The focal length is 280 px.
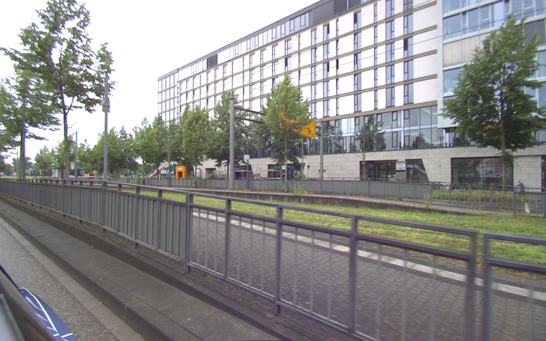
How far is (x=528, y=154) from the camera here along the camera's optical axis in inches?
1123

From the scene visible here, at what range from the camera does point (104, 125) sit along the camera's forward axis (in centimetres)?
541

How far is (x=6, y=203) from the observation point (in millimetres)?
13026

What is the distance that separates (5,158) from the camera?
23.4 m

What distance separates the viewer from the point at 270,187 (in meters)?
19.1

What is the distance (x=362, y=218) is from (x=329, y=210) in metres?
1.99

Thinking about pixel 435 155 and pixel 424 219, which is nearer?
pixel 424 219

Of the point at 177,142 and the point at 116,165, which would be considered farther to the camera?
the point at 116,165

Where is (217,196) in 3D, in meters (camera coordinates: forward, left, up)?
(18.06, 3.25, -1.66)

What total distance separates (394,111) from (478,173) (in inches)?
471

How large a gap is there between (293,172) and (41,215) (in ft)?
137

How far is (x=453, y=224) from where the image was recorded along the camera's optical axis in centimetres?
753

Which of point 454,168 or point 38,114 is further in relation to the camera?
point 454,168

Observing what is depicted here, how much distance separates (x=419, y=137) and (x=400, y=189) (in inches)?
1016

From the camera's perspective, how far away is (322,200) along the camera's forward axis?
12888 millimetres

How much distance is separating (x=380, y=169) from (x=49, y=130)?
37.7 m

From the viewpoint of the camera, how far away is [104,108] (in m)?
5.43

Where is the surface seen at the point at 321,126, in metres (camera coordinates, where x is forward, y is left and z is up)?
(29.82, -5.52, 4.39)

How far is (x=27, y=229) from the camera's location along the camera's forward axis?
7.09 meters

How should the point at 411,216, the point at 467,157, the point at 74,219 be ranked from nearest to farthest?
the point at 74,219
the point at 411,216
the point at 467,157

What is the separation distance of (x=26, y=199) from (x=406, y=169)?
36.3m

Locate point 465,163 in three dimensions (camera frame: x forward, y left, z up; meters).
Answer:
(32.48, -22.47, 0.64)

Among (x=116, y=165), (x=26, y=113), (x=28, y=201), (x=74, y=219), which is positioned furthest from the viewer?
(x=116, y=165)
